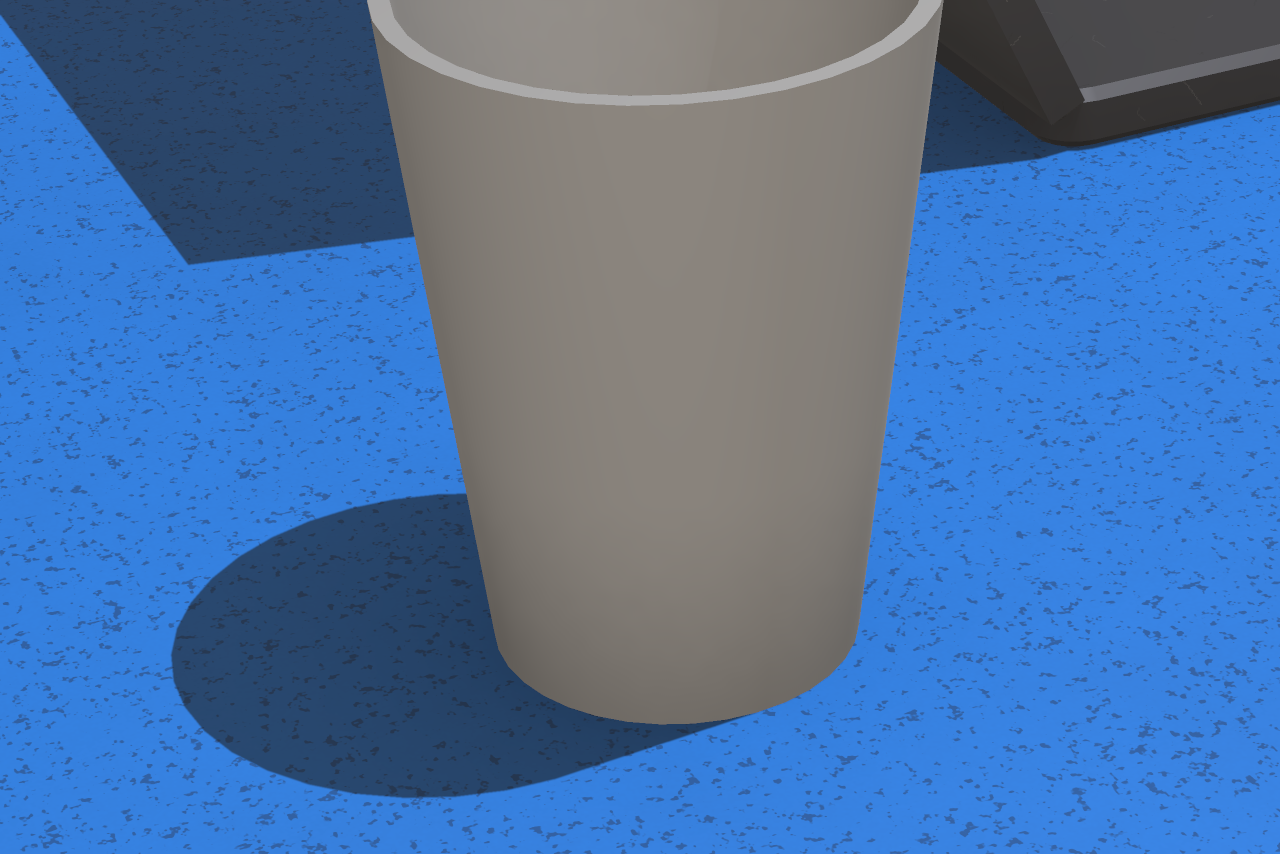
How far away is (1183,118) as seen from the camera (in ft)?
2.20

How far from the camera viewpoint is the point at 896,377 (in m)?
0.59

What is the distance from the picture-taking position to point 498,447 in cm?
48.9

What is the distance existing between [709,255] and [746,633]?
0.07 meters

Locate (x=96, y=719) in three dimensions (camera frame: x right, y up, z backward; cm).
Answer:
(-7.9, -4.2, -51.2)

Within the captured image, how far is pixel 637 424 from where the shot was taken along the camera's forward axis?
47.4 centimetres

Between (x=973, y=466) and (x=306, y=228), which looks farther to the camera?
(x=306, y=228)

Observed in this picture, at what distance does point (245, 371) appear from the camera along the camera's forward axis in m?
0.60

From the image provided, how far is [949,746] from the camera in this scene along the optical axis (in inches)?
19.64

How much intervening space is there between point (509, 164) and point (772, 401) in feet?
0.17

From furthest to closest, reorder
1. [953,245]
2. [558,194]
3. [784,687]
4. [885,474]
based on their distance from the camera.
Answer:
[953,245], [885,474], [784,687], [558,194]

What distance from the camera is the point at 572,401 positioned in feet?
1.56

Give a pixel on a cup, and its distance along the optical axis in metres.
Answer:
(665,322), 0.464 metres

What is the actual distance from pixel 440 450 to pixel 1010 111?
156mm

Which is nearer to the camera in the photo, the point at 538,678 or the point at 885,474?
the point at 538,678

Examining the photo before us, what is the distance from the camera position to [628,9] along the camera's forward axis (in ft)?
1.69

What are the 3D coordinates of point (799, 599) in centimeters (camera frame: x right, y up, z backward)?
(2.3, -2.4, -50.0)

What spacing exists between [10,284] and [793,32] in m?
0.18
